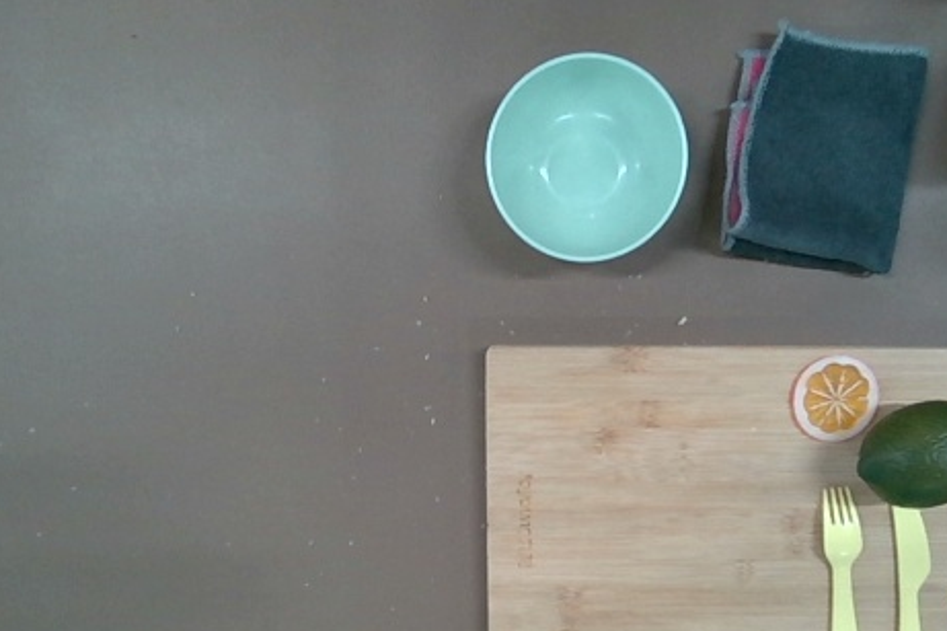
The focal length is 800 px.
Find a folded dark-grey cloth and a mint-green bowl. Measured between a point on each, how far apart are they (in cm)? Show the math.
Folded dark-grey cloth: pixel (824, 146), depth ≈ 49.8 cm
Mint-green bowl: pixel (584, 155), depth ≈ 50.8 cm
Difference in the image plane ≈ 15.1 cm
Depth difference = 50.8 - 49.8 = 1.0 cm
Total distance = √(difference in the image plane² + depth difference²) = √(15.1² + 1.0²) = 15.1 cm
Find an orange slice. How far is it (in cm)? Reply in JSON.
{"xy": [832, 395], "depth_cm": 52.6}
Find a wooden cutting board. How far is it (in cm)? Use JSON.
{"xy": [676, 512], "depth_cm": 54.8}
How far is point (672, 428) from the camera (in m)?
0.537
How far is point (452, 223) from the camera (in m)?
0.533
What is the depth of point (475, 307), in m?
0.542
